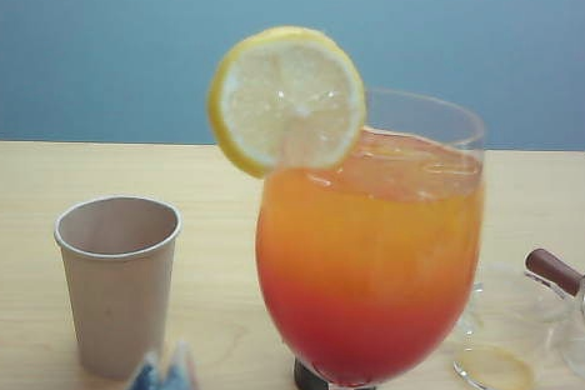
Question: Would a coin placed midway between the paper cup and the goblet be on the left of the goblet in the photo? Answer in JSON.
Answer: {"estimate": "yes"}

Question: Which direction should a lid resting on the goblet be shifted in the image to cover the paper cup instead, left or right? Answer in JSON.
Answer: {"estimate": "left"}

